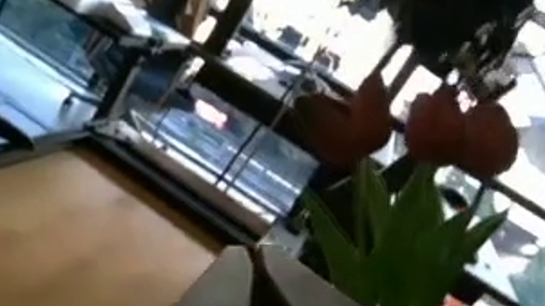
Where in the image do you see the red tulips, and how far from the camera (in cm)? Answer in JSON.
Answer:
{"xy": [422, 127], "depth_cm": 34.4}

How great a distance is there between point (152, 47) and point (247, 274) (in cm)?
241.3

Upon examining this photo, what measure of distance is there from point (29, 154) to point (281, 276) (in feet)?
2.17

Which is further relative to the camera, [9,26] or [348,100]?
[9,26]

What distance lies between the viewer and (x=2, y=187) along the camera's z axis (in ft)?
1.94

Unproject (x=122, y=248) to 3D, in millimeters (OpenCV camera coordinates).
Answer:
(-166, 105, 626)

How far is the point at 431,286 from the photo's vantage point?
0.34 m

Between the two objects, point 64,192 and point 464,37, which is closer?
point 464,37

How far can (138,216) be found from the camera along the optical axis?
2.355ft

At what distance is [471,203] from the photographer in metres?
0.36

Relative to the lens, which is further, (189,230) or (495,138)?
(189,230)

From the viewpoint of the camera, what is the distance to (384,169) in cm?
34.9

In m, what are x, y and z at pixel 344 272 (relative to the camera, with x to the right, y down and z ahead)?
(0.039, 0.067, 0.333)

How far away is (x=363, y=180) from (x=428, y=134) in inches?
1.78

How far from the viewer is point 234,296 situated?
3.20 inches

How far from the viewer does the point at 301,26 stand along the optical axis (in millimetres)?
3362

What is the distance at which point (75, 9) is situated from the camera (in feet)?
6.64

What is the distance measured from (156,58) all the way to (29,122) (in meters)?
0.84
